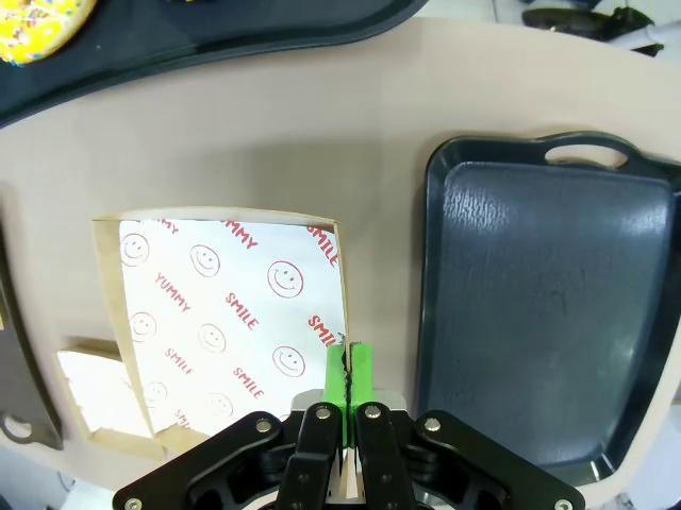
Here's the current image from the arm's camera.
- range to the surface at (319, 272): 146 millimetres
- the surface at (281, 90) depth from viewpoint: 281 millimetres
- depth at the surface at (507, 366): 338 millimetres
